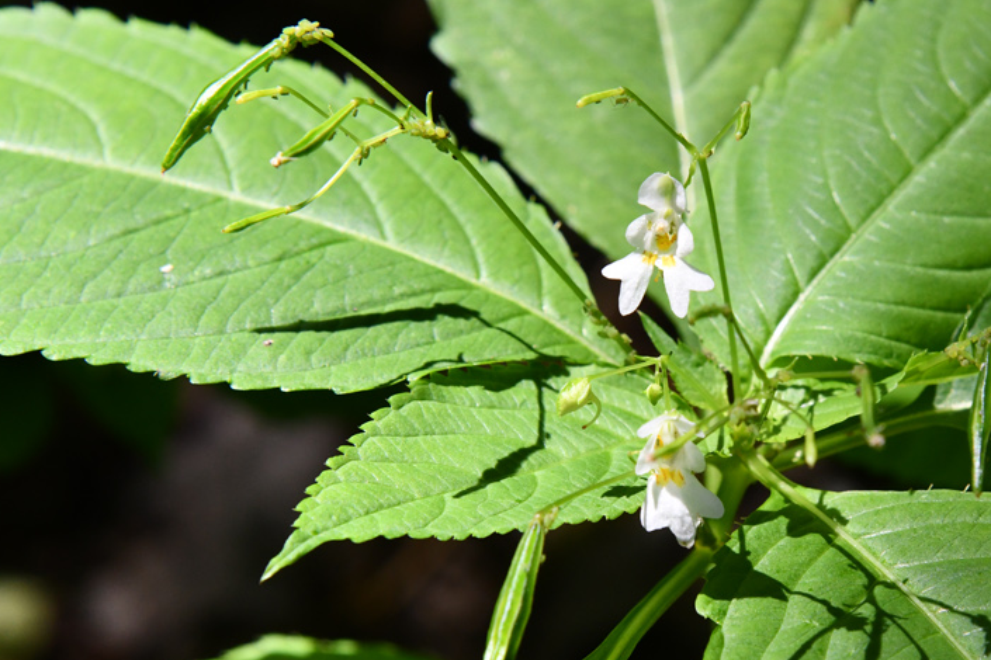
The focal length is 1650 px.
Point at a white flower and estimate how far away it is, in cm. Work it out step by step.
Pixel: (658, 247)
Opposite edges: (636, 306), (665, 173)
Apparent size = √((665 − 636)² + (306 − 173)²) = 136 px
Physical size ≈ 1.1 cm
Depth = focal length × physical size ÷ apparent size = 1650 × 1.1 ÷ 136 = 13.3 cm
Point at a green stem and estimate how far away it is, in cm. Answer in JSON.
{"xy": [668, 586], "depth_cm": 14.0}
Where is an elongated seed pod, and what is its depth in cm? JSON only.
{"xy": [506, 628], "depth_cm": 12.2}
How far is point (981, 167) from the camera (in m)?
0.155
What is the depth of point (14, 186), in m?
0.149
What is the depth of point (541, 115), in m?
0.171
